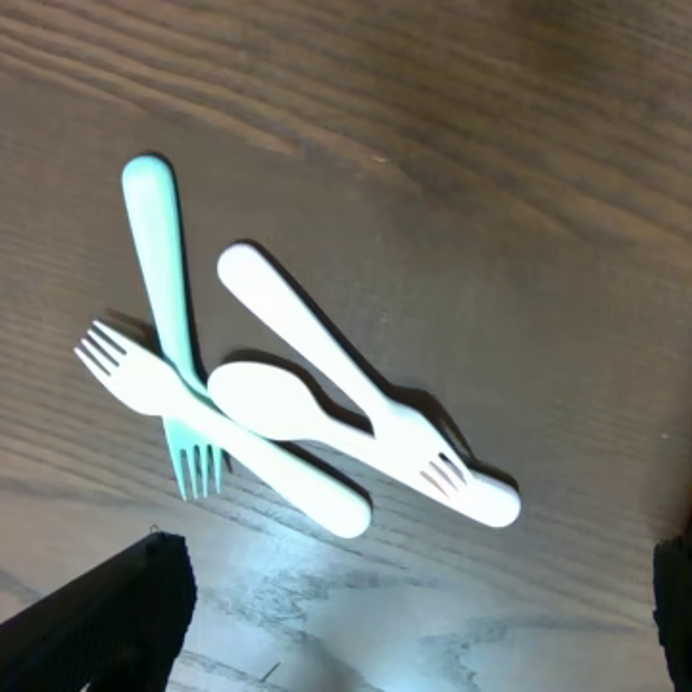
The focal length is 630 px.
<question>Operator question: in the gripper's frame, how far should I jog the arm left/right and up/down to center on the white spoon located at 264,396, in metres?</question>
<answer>0.071 left / 0.078 down</answer>
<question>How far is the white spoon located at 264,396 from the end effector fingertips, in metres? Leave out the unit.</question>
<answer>0.210</answer>
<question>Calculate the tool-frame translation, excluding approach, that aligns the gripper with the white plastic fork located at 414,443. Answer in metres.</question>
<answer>0.001 left / 0.095 down</answer>
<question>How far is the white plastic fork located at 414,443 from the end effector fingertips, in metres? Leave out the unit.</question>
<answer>0.195</answer>
